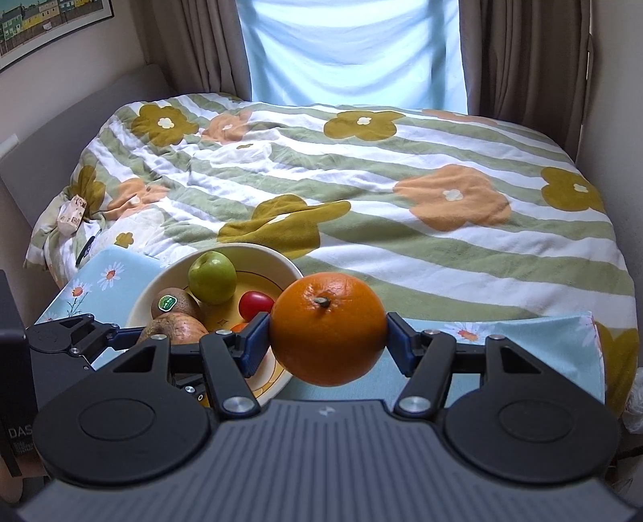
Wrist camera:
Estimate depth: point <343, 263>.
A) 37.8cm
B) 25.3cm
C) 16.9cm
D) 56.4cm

D

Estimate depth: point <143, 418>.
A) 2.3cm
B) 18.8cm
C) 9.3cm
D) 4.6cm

D

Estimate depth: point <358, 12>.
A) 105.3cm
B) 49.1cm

A

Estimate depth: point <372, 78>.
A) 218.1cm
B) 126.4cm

B

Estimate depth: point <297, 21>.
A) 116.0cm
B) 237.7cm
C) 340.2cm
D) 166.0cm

A

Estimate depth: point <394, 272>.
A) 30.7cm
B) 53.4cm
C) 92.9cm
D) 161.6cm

B

